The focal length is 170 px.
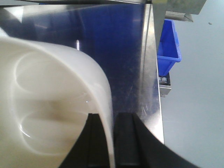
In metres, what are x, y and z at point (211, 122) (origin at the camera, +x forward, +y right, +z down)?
(1.156, 0.658, 0.294)

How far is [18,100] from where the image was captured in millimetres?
167

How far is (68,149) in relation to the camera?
164mm

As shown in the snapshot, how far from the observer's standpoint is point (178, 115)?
118.7 centimetres

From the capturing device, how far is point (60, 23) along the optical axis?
0.502 m

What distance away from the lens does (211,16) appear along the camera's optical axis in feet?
6.382

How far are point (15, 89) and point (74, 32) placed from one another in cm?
33.7

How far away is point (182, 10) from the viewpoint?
60.3cm

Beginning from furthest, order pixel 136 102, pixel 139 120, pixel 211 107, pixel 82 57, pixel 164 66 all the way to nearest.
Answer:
pixel 211 107 → pixel 164 66 → pixel 136 102 → pixel 82 57 → pixel 139 120

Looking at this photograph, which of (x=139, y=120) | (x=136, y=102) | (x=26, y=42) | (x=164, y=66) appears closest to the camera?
(x=139, y=120)

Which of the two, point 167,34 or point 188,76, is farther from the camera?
point 188,76

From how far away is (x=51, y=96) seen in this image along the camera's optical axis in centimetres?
17.5

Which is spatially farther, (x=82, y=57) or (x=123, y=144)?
(x=82, y=57)

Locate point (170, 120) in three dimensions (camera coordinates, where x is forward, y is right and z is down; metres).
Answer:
(1.168, 0.395, 0.281)

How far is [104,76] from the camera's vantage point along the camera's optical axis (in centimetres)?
13.7

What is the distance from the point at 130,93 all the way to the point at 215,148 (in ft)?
3.206

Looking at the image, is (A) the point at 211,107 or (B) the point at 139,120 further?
(A) the point at 211,107

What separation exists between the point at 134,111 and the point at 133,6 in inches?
13.75

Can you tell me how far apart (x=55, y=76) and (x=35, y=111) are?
40 mm

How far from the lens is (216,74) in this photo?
4.485 feet

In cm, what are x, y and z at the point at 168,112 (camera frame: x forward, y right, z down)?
(119.5, 39.0, 23.7)

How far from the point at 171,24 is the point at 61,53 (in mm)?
1234

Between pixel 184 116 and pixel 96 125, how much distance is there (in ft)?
4.013
